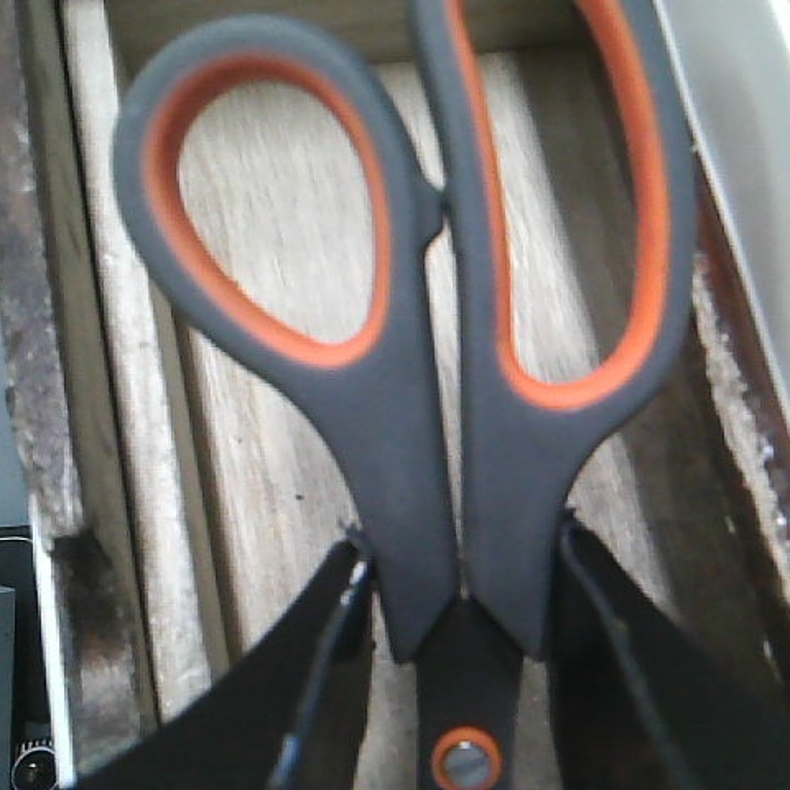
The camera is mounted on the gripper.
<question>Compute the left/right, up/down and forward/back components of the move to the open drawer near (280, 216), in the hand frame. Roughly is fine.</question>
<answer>5 cm left, 4 cm up and 12 cm forward.</answer>
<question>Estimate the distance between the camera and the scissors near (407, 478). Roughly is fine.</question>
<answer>10 cm.</answer>
